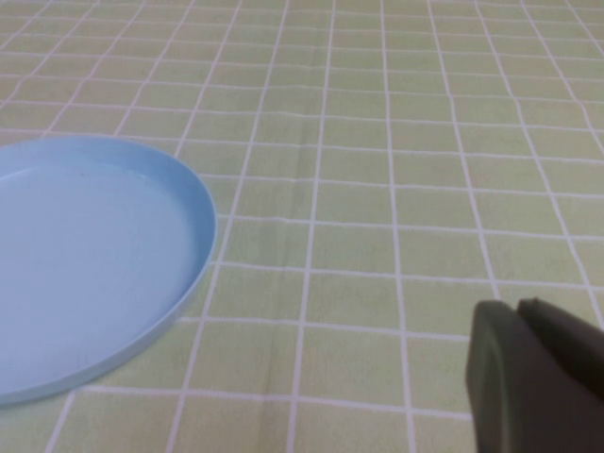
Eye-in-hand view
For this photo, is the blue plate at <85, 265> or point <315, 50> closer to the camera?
The blue plate at <85, 265>.

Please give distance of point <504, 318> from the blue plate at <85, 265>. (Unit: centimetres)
26.4 centimetres.

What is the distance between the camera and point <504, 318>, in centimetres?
10.5 centimetres.

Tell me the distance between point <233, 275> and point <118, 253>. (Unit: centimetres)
6.7 centimetres.

